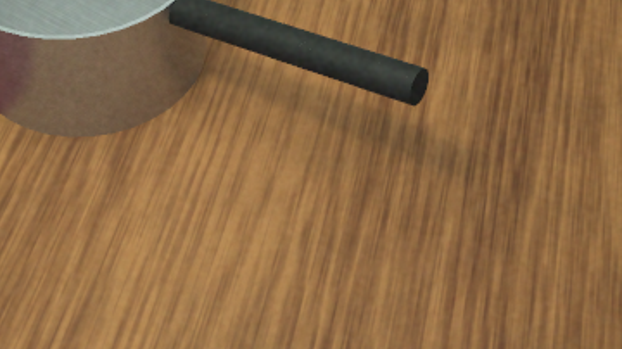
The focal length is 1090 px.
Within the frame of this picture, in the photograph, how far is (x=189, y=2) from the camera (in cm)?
65.8

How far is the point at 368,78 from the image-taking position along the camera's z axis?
0.601 m

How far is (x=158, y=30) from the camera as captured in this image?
0.666 metres

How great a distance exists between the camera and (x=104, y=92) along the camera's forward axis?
0.683 metres

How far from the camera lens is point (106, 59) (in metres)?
0.659

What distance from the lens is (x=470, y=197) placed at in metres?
0.698

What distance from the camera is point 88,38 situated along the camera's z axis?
0.641 m
